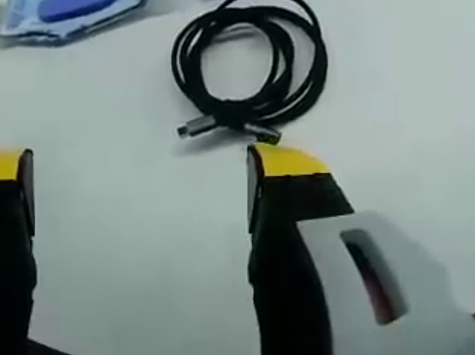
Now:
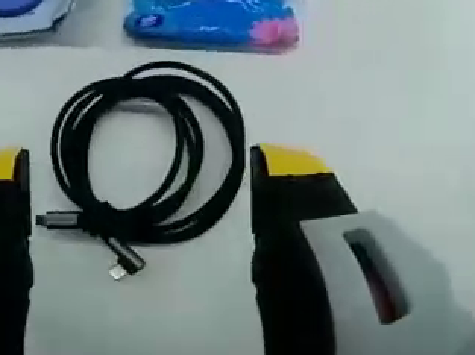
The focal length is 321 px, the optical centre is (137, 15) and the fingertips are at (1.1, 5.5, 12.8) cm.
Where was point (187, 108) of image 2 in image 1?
[270, 18]
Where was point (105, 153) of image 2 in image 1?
[217, 71]
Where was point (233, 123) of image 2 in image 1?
[307, 24]
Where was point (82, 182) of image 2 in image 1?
[205, 92]
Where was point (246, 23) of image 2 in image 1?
out of view
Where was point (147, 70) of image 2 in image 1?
[236, 0]
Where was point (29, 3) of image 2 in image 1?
out of view
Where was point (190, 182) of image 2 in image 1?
[292, 62]
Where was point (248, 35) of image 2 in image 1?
out of view
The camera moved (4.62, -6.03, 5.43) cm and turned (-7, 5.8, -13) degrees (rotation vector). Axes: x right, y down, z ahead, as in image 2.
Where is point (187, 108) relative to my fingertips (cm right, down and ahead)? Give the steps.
In image 1: (270, 18)
Lens distortion: small
Without the rotation = (270, 18) rotated by (7, -5.8, 13) degrees = (234, 5)
Shift in y = 5 - 108 = -103 px
Pixels from centre = 5 - 15 = -10 px
Depth = (focal length × move down - pixels from centre × move ahead) / shift = (321 × (-6.03) - (-10) × 5.43) / (-103) = (-1935.63 - (-54.3)) / (-103) = -1881.33 / (-103) = 18.3 cm
Right of the camera ≈ 2.9 cm
Down from the camera ≈ 5.5 cm
From the fingertips = (right, down, depth) - fingertips = (2.9, 5.5, 18.3) - (1.1, 5.5, 12.8) = (1.8, 0.0, 5.5) cm
If I closed now, would that point be between the fingertips? no
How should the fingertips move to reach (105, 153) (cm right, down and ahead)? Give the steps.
In image 1: (217, 71)
Lens distortion: too large to triangulate
Depth ≈ 18.2 cm
Right of the camera ≈ -2.0 cm
Down from the camera ≈ 8.4 cm
From the fingertips = (right, down, depth) - fingertips = (-2.0, 8.4, 18.2) - (1.1, 5.5, 12.8) = (-3.1, 2.9, 5.4) cm
If I closed now, would that point be between the fingertips? no
